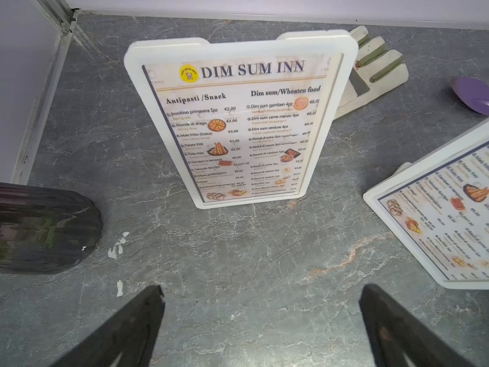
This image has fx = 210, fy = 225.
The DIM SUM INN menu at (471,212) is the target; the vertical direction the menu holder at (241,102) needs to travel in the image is down.
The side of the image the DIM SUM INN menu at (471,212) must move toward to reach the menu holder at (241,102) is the left.
